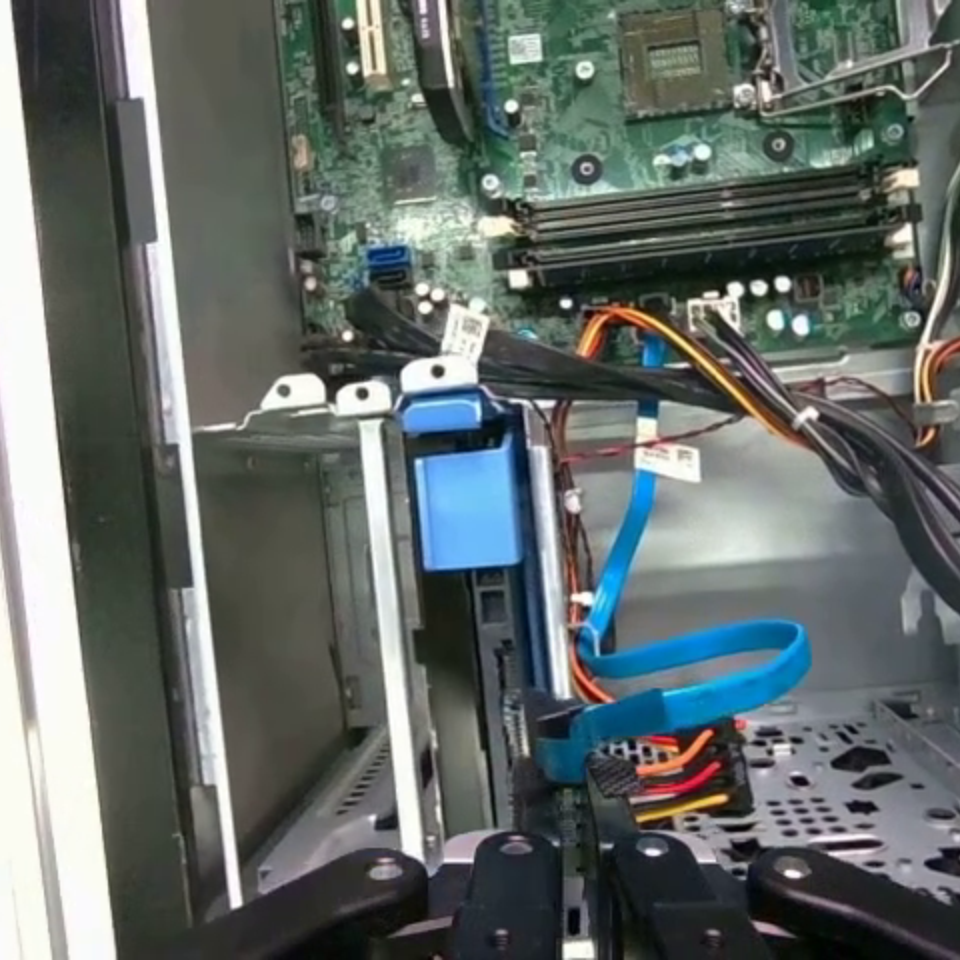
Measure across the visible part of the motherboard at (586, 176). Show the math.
Actual size ≈ 24.1 cm
Opposite edges: (291, 176), (913, 176)
Size in pixels = 913 − 291 = 622 px
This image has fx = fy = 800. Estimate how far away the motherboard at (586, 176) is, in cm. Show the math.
Distance from the camera = focal length × actual size / size in pixels = 800 × 24.1 / 622 = 31.0 cm
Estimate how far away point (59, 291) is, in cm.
17.0
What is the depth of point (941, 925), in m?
0.095
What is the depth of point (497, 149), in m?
0.319
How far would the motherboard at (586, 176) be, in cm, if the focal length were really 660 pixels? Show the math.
Distance from the camera = focal length × actual size / size in pixels = 660 × 24.1 / 622 = 25.6 cm
